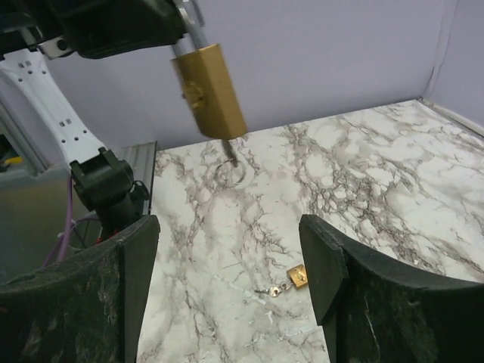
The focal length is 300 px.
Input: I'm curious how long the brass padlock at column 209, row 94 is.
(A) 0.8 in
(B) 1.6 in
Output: B
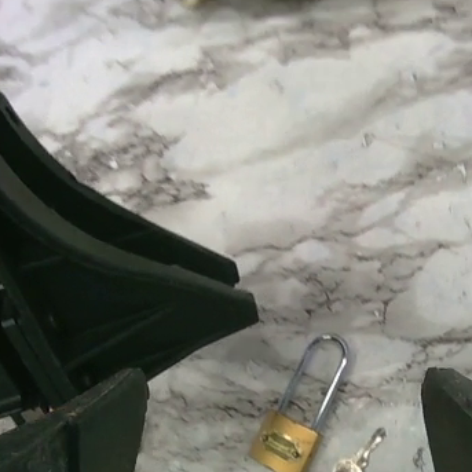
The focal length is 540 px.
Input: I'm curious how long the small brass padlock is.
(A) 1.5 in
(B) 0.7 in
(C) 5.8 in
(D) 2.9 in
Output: D
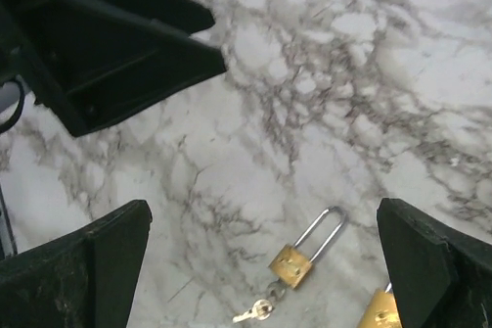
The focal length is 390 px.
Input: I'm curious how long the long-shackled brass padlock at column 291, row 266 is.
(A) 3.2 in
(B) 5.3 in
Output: A
